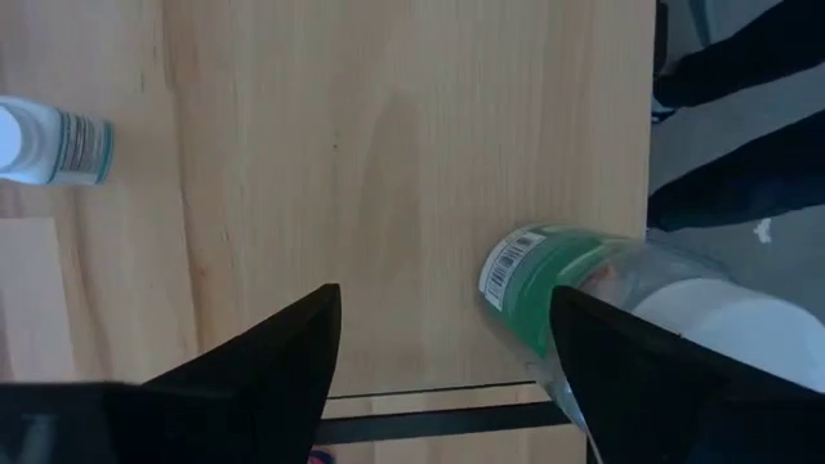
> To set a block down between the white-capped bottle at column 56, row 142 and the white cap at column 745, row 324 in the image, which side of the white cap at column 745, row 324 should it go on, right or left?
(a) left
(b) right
(a) left
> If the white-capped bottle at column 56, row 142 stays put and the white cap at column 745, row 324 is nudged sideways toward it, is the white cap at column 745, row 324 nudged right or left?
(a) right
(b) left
(b) left
